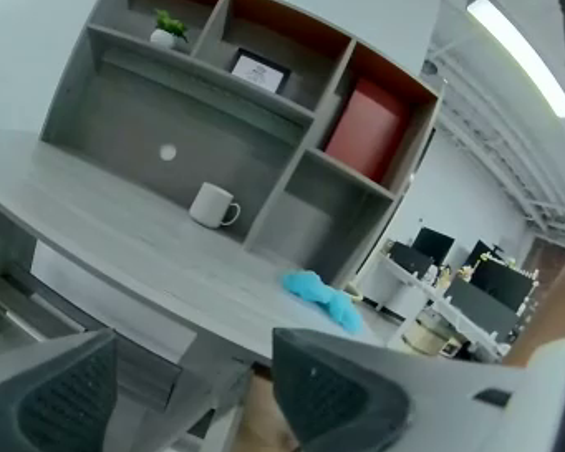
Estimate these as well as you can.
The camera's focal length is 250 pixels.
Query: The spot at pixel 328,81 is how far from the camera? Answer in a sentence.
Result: The range from the camera to the spot at pixel 328,81 is 56.2 centimetres.
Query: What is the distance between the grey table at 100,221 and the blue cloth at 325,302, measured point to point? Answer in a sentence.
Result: The grey table at 100,221 and the blue cloth at 325,302 are 44.1 centimetres apart.
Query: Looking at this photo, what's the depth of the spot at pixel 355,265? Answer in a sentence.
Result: The distance between the lens and the spot at pixel 355,265 is 64.9 centimetres.
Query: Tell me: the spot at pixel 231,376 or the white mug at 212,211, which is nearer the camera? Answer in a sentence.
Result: Between the spot at pixel 231,376 and the white mug at 212,211, the one that comes first in depth is the spot at pixel 231,376.
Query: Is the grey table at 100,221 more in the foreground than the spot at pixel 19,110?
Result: Yes
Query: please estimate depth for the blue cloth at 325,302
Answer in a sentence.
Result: The distance from the camera to the blue cloth at 325,302 is 51.1 centimetres.
